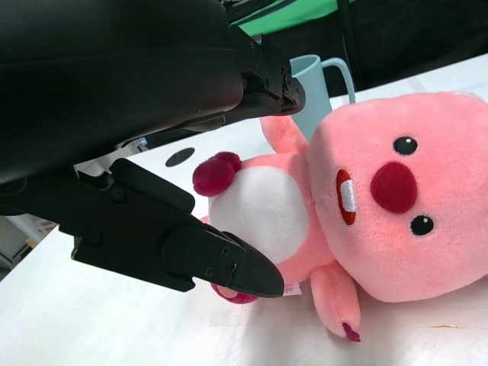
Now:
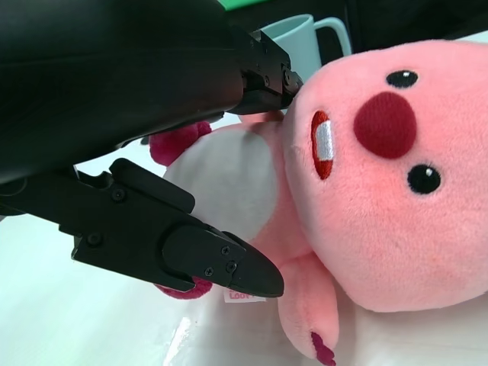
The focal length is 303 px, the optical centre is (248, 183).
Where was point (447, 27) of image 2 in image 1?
[437, 51]
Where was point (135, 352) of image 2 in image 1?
[195, 333]
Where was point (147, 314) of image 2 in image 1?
[200, 305]
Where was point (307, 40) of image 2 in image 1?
[317, 78]
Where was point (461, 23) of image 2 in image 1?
[449, 47]
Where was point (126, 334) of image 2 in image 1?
[184, 321]
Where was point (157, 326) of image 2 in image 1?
[210, 313]
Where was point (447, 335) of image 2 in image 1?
[438, 301]
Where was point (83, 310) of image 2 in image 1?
[143, 306]
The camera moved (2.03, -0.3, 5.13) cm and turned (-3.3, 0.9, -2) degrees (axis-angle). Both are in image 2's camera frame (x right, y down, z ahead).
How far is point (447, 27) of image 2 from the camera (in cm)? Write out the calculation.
Match in image 1: (437, 51)
Lens distortion: small
Without the rotation = (437, 51) rotated by (3.3, -0.9, 2) degrees = (440, 38)
Disparity in y = 38 − 27 = 11 px
Pixels from centre = 38 − 183 = -145 px
Depth = (focal length × move down − pixels from centre × move ahead) / disparity = (303 × (-0.3) − (-145) × 5.13) / 11 = (-90.9 − (-743.85)) / 11 = 652.95 / 11 = 59.4 cm
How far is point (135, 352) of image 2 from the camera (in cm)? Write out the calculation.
Match in image 1: (195, 333)
Lens distortion: small
Without the rotation = (195, 333) rotated by (3.3, -0.9, 2) degrees = (187, 310)
Disparity in x = 187 − 135 = 52 px
Pixels from centre = 187 − 248 = -61 px
Depth = (focal length × move right − pixels from centre × move ahead) / disparity = (303 × 2.03 − (-61) × 5.13) / 52 = (615.09 − (-312.93)) / 52 = 928.02 / 52 = 17.8 cm
